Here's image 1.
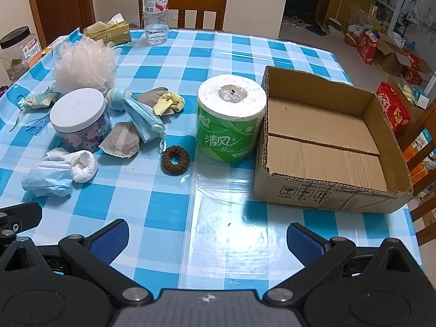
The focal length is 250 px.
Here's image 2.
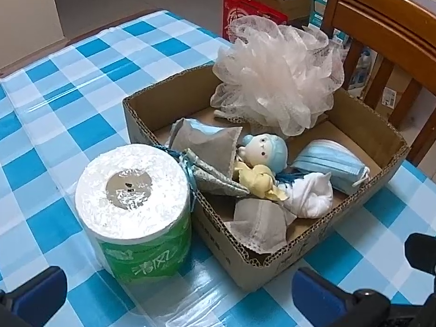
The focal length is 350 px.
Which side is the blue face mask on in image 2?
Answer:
right
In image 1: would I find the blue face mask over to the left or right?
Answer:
left
